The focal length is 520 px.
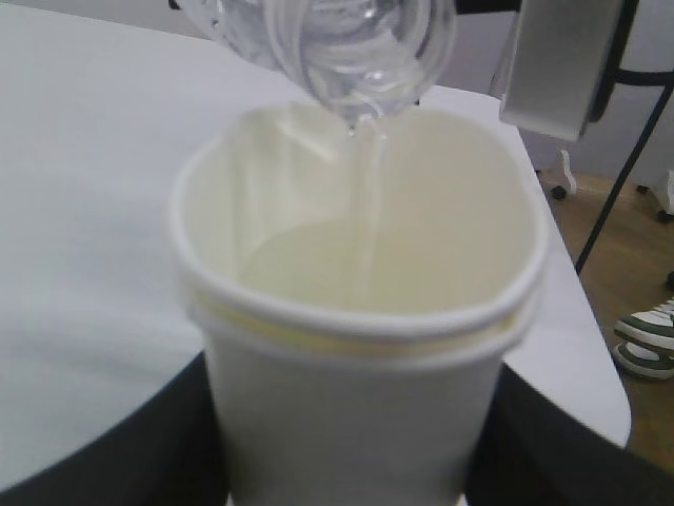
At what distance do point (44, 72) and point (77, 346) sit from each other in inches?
11.07

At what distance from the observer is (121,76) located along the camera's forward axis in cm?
40.8

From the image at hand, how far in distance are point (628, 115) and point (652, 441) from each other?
1.131 m

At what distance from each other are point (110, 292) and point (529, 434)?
19.4 cm

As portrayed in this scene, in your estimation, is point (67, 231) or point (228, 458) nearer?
point (228, 458)

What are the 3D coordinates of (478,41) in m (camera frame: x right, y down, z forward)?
(0.392, -0.537, 1.445)

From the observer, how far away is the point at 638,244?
1.602m

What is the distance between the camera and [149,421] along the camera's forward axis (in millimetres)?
75

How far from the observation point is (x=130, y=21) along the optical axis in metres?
0.527

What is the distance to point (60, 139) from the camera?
12.53 inches

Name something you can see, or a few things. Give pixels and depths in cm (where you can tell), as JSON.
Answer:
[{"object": "cup", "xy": [348, 412]}, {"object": "bottle", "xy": [337, 43]}, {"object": "shoe", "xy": [648, 337], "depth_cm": 114.9}]

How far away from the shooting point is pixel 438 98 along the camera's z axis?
47.6 centimetres

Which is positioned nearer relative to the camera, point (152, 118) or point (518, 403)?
point (518, 403)

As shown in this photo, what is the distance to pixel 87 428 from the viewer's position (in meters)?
0.173

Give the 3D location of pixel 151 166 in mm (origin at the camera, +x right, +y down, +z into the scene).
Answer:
(-111, -42, 310)

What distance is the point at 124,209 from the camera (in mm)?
273

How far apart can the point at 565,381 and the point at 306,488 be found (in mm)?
173

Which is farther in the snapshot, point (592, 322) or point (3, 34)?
point (3, 34)
